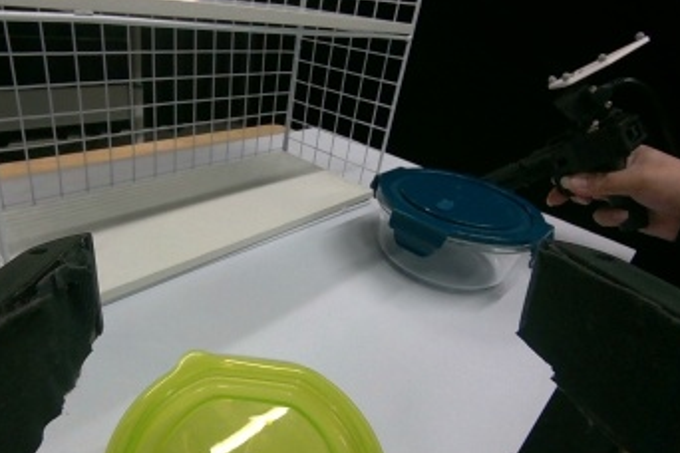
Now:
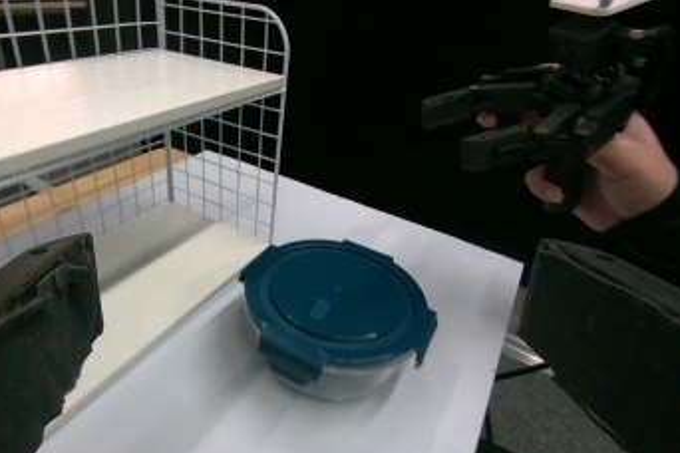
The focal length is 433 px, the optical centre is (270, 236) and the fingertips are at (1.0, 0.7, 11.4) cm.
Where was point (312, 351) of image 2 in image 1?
[438, 224]
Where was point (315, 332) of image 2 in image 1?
[440, 216]
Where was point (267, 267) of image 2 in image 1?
[398, 176]
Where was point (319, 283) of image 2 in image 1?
[444, 190]
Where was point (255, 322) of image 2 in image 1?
[386, 208]
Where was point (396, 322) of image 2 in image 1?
[514, 225]
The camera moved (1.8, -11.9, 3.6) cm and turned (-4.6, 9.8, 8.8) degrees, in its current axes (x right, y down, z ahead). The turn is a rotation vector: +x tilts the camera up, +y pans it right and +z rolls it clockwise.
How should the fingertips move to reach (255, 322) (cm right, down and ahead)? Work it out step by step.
In image 1: (386, 208)
Lens distortion: small
Corrected for the turn = (386, 208) rotated by (4.6, -9.8, -8.8) degrees = (302, 163)
Disparity in y = 163 − 322 = -159 px
Pixels from centre = 163 − 236 = -73 px
Depth = (focal length × move down − pixels from centre × move ahead) / disparity = (433 × (-11.9) − (-73) × 3.6) / (-159) = (-5152.7 − (-262.8)) / (-159) = -4889.9 / (-159) = 30.8 cm
Right of the camera = (x − centre x) × depth / focal length = (255 − 270) × 30.8 / 433 = -1.1 cm
Down from the camera = (y − centre y) × depth / focal length = (322 − 236) × 30.8 / 433 = 6.1 cm
Offset = (right, down, depth) − fingertips = (-1.1, 6.1, 30.8) − (1.0, 0.7, 11.4) = (-2.1, 5.4, 19.4) cm
Between the fingers? no
